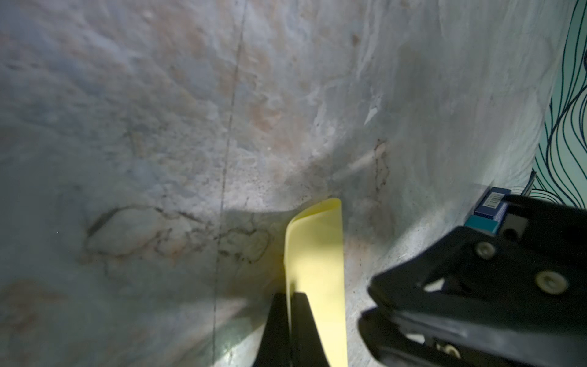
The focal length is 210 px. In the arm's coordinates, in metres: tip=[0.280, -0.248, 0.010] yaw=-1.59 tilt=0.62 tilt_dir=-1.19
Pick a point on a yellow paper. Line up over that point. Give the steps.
Yellow paper: pixel (317, 254)
Spot straight below the gripper: (284, 296)
Gap right in the picture: about 0.020 m
Gap up in the picture: about 0.015 m
Picture right, in the arm's axes = (cos(yaw), sin(yaw)) = (cos(-1.59), sin(-1.59)) = (-0.019, -1.000)
Picture up, in the arm's axes = (-sin(yaw), cos(yaw)) = (1.000, -0.019)
Move = gap right * picture right + gap up * picture up = 0.020 * (-0.019, -1.000) + 0.015 * (1.000, -0.019) = (0.015, -0.020) m
Goal = tip + move = (0.280, -0.248) + (0.015, -0.020) = (0.295, -0.268) m
Distance to move = sqrt(0.015^2 + (-0.020)^2) = 0.025 m
Already lined up (within 0.02 m)? 0.025 >= 0.02, so no
